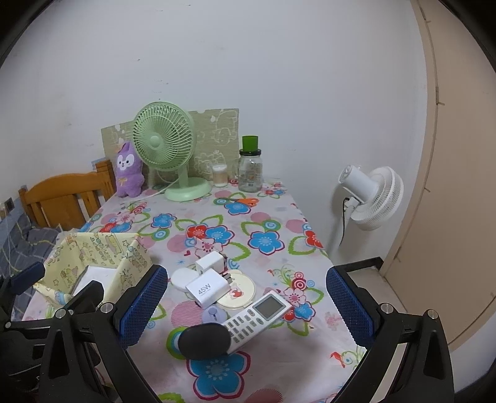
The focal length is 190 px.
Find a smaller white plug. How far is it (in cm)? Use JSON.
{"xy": [209, 262], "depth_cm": 31.7}
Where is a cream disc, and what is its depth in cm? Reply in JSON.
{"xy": [240, 290], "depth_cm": 30.1}
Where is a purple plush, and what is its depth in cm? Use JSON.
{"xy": [127, 170], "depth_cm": 59.9}
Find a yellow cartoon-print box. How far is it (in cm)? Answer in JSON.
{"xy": [105, 257], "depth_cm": 29.9}
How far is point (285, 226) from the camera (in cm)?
47.3
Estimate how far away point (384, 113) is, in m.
0.649
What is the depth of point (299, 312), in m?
0.265
